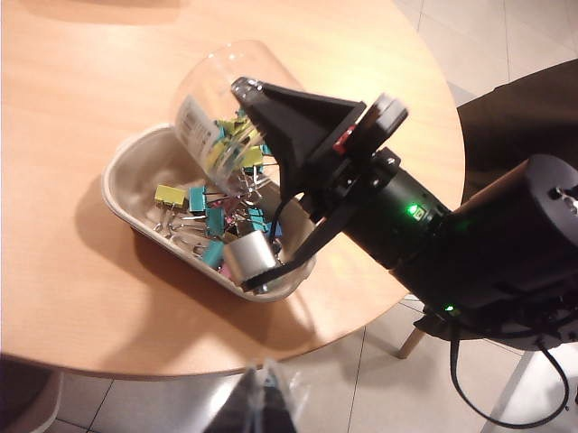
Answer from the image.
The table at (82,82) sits 42.1 centimeters from the camera.
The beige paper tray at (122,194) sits 35.0 centimeters from the camera.
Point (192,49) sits 49.9 centimeters from the camera.
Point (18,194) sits 34.7 centimeters from the camera.
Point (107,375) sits 31.2 centimeters from the camera.
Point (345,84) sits 56.9 centimeters from the camera.
